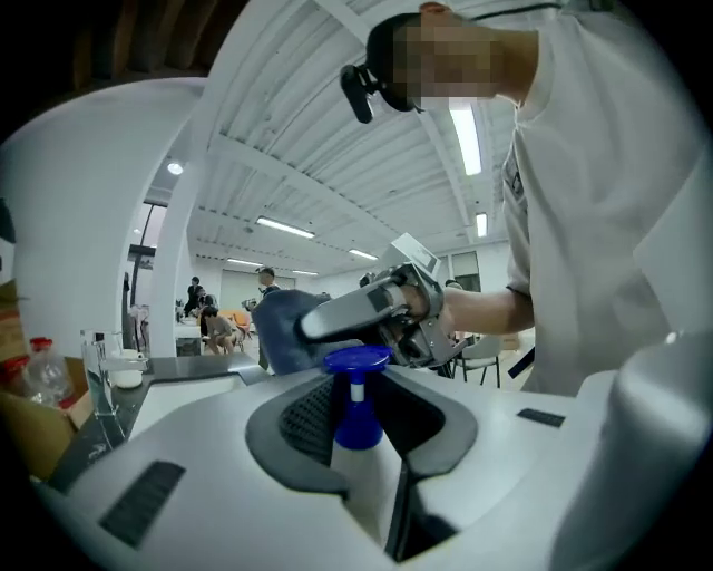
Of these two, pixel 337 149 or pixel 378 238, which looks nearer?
pixel 337 149

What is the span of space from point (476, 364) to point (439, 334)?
1974 mm

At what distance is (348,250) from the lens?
4.643 m

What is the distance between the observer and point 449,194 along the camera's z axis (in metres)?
2.431

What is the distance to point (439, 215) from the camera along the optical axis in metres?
3.078

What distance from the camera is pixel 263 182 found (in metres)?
2.061

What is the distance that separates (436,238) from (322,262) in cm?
321.0

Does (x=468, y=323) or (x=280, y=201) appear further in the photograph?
(x=280, y=201)

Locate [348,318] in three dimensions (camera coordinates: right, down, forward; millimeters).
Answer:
(-6, 30, 133)

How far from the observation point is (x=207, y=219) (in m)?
2.532

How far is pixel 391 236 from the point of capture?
3.873m

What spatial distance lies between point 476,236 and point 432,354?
4.661m

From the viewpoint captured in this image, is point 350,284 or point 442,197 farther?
point 350,284

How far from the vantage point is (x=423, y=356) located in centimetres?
15.5

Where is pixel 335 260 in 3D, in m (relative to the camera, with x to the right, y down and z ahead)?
(-0.575, -0.627, 4.848)

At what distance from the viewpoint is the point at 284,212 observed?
2.867m

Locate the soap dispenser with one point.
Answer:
(357,402)

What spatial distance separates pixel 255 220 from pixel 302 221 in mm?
936
